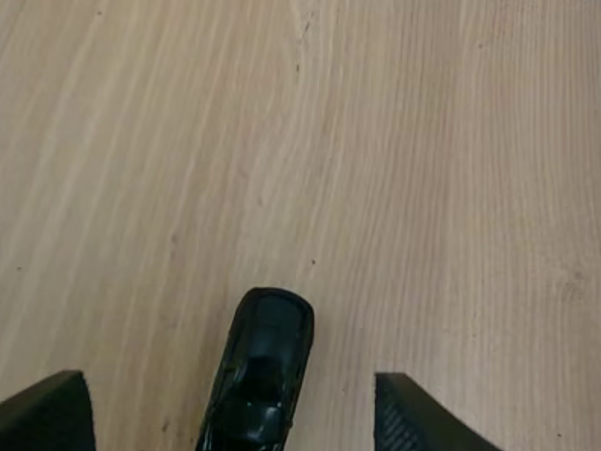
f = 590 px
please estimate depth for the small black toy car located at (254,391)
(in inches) It's roughly 7.2 inches from the lens.
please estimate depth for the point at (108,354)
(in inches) It's roughly 7.8 inches from the lens.
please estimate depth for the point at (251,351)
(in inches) It's roughly 7.4 inches from the lens.
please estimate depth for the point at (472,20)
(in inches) It's roughly 11.4 inches from the lens.
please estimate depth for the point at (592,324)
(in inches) It's roughly 9.5 inches from the lens.
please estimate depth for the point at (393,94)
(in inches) It's roughly 10.3 inches from the lens.
